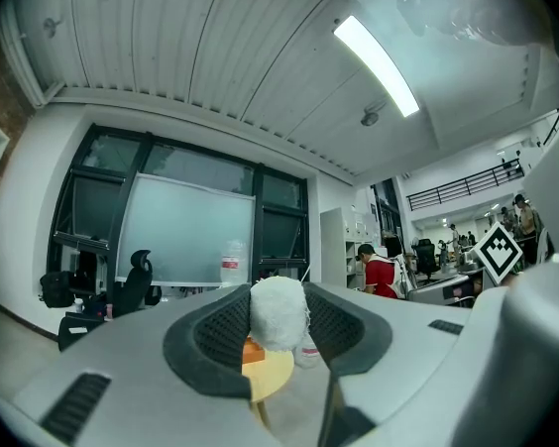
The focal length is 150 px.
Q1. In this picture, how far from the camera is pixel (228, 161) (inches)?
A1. 79

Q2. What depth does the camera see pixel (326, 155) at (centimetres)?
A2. 244

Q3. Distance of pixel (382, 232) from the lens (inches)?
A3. 162

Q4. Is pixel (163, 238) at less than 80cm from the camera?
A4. No.

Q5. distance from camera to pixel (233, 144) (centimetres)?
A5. 175

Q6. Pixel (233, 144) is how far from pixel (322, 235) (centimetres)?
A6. 182

